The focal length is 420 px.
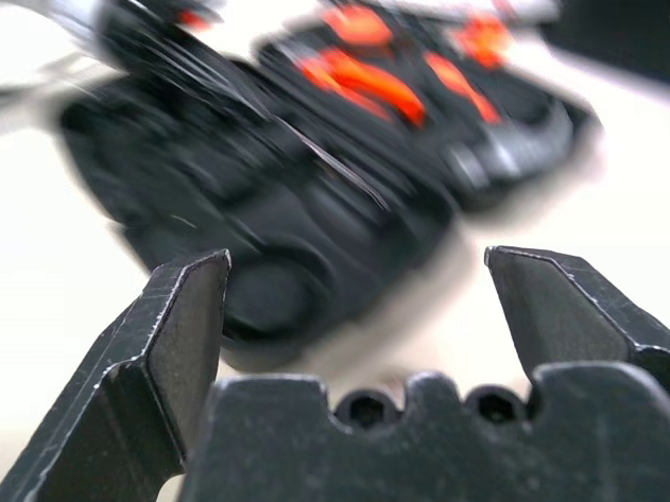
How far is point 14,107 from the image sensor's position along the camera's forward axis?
29.8 centimetres

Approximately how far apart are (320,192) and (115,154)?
0.415ft

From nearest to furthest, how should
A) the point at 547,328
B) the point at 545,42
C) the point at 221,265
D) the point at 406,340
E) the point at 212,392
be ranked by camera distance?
the point at 212,392 → the point at 547,328 → the point at 221,265 → the point at 406,340 → the point at 545,42

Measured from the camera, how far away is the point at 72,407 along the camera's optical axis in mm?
53

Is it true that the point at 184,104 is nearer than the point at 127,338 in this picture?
No

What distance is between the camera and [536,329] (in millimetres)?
83

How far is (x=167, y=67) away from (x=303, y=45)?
0.367ft

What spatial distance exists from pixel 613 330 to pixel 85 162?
10.10 inches

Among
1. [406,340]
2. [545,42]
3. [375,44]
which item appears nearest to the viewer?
[406,340]

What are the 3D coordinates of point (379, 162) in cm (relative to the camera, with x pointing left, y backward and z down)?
(-2.5, -23.6, -5.0)

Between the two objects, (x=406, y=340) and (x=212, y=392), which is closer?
(x=212, y=392)

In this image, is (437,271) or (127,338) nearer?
(127,338)

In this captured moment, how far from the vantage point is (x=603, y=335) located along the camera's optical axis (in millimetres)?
63

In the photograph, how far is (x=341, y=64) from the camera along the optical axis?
0.304 m

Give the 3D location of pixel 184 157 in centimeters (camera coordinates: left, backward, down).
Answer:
(8.6, -23.9, -5.4)

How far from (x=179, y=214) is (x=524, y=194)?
0.592 feet

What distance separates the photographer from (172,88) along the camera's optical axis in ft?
0.893

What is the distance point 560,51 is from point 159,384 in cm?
45.6

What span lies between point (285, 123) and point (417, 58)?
0.127 meters

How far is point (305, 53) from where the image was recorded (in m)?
0.317

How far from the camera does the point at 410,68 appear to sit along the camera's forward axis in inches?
11.97

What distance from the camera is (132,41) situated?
0.823 ft

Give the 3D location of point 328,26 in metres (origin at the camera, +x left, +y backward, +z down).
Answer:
(0.005, -0.342, -0.186)
